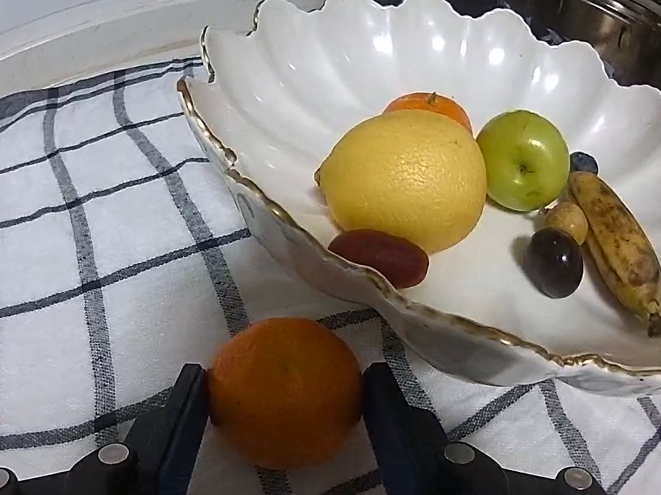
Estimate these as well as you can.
From this photo, how wide is the orange, in centimetres?
Answer: ~4.1 cm
Distance of the bowl from the lens, in centimetres?
Answer: ~24.0 cm
